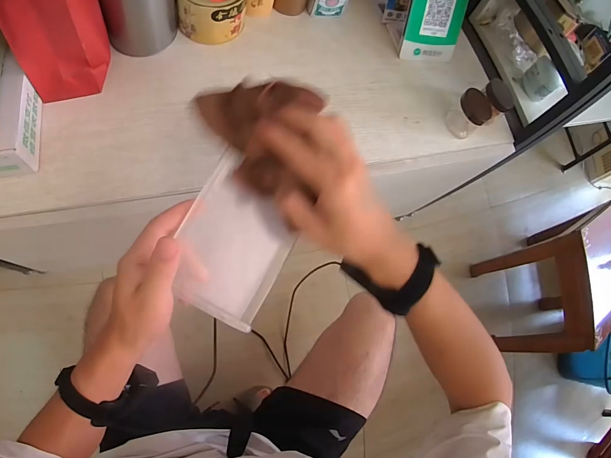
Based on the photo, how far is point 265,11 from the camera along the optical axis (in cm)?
49.8

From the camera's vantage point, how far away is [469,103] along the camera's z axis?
0.50m

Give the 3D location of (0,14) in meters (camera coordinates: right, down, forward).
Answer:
(-0.263, -0.200, 0.216)

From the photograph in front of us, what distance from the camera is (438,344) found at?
328 millimetres

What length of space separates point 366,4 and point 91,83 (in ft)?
1.53

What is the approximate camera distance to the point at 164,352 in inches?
22.30

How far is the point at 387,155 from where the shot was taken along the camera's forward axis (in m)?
0.50

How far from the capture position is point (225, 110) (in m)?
0.29

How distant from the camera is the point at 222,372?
0.82 metres

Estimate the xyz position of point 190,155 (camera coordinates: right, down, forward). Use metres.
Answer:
(-0.134, -0.087, 0.421)

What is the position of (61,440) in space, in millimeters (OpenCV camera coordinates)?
(-209, 217, 265)

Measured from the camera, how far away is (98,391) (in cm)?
27.9

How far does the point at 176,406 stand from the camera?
0.51 m
